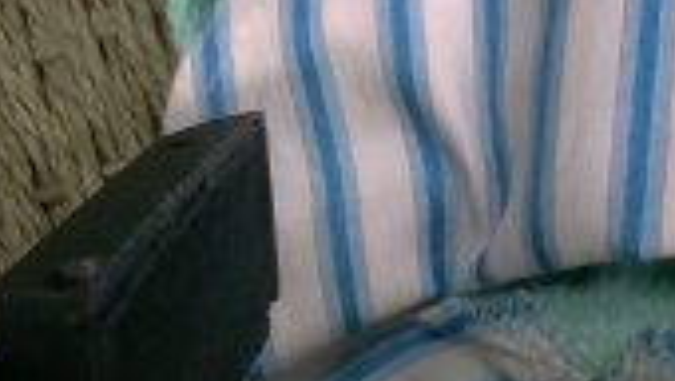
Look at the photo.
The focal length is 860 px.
**Question:** From the camera, how far is the point at [156, 204], in m? Return JSON.
**Answer:** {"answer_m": 0.079}

**Question:** From the camera, how far is the point at [601, 184], in m? Return JSON.
**Answer:** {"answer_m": 0.103}

**Question:** From the camera, how far is the point at [208, 355], in m? Return JSON.
**Answer:** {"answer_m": 0.085}

**Question:** From the camera, how far is the point at [45, 180], in m? Return JSON.
**Answer:** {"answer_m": 0.160}

**Question:** From the camera, how far is the point at [148, 307], in m? Return JSON.
**Answer:** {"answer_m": 0.075}

**Question:** From the camera, how far is the point at [287, 13], in m? Return JSON.
**Answer:** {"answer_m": 0.112}

**Question:** Estimate depth: the point at [303, 160]. (in m) Return JSON.
**Answer:** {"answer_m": 0.111}

